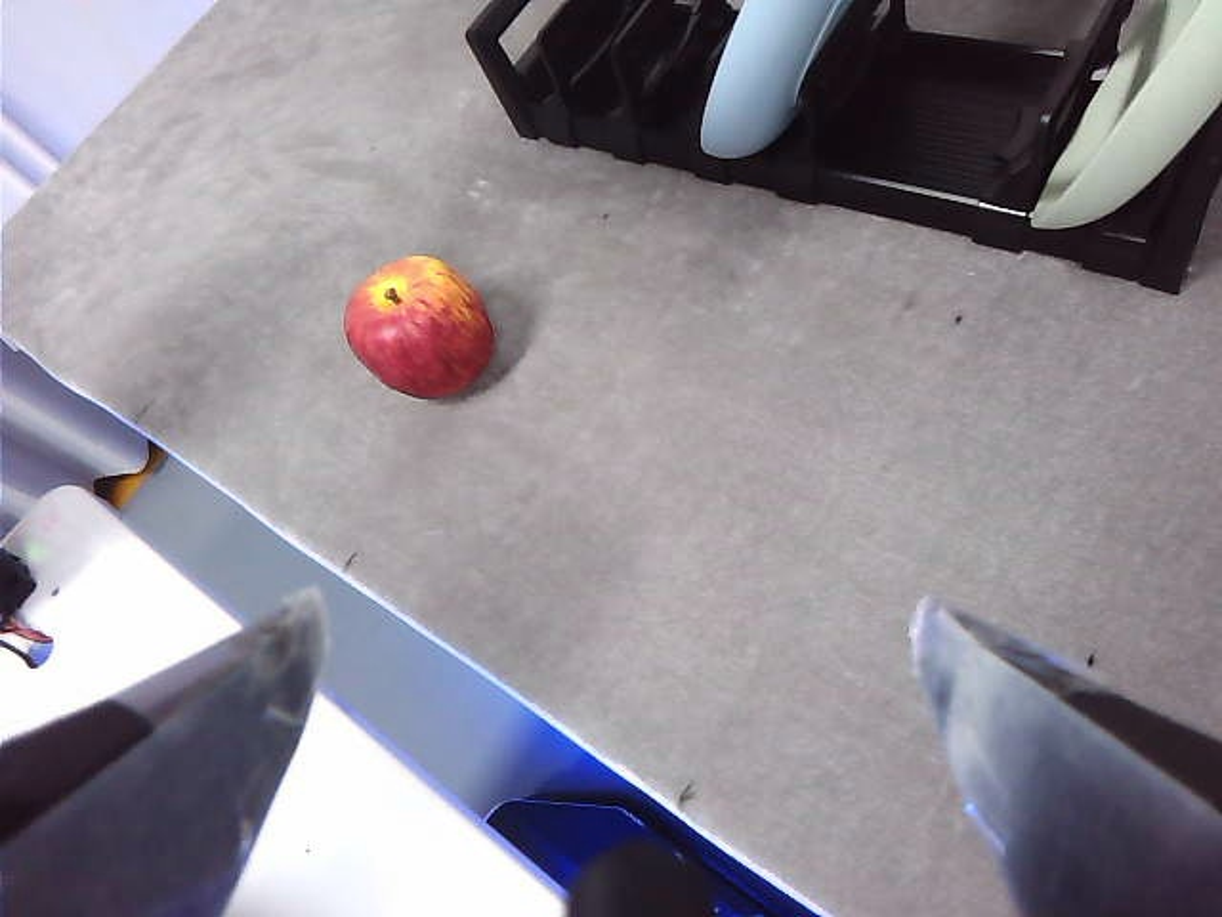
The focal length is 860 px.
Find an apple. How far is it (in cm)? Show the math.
Position in the image: (417, 325)
Edges: (370, 277), (474, 381)
Size in pixels = sqrt((474 - 370)^2 + (381 - 277)^2) = 147 px
Real size: about 7.6 cm
Distance from the camera = focal length * real size / size in pixels = 860 * 7.6 / 147 = 44.5 cm
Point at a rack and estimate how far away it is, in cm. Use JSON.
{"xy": [927, 128], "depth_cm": 46.0}
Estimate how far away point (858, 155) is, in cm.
46.5
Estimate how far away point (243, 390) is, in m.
0.545
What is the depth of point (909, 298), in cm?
42.1
